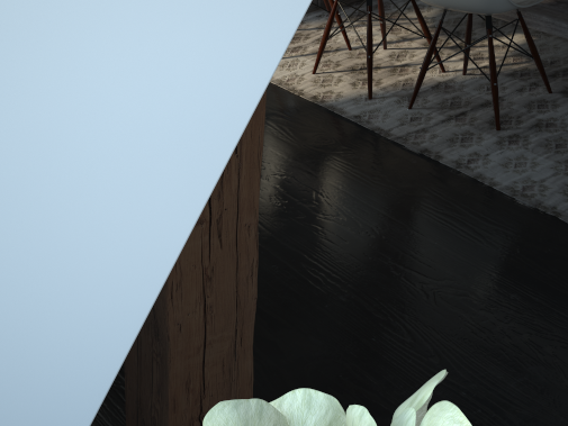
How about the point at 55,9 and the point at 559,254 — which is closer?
the point at 55,9

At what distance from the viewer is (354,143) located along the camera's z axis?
3.61 m

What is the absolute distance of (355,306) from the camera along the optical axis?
274 cm

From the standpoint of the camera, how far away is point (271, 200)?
330cm

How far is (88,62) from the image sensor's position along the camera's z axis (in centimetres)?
60

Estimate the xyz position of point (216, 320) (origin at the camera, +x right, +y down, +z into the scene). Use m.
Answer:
(-0.10, 0.16, 1.47)

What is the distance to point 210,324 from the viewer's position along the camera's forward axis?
57.9 inches

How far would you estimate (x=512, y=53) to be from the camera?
4.22 meters

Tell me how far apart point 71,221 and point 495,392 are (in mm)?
1912

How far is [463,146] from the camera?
349 cm

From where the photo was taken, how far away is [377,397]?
7.92 ft

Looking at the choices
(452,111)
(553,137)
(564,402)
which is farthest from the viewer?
(452,111)

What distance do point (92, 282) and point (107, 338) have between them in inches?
1.9

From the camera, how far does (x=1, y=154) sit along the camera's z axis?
0.59m

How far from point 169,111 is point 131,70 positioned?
0.14 ft

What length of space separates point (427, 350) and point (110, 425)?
2.64 feet

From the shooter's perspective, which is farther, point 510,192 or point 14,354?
point 510,192

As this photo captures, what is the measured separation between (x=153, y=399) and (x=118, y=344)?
2.81 ft

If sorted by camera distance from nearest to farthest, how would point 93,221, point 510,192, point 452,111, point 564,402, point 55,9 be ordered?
point 55,9
point 93,221
point 564,402
point 510,192
point 452,111

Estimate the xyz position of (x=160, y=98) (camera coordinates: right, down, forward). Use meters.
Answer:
(-0.08, -0.07, 0.64)

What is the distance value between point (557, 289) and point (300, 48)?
6.92ft

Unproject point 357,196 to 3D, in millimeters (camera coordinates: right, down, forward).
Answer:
(240, -56, 3272)

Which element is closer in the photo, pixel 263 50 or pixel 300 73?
pixel 263 50
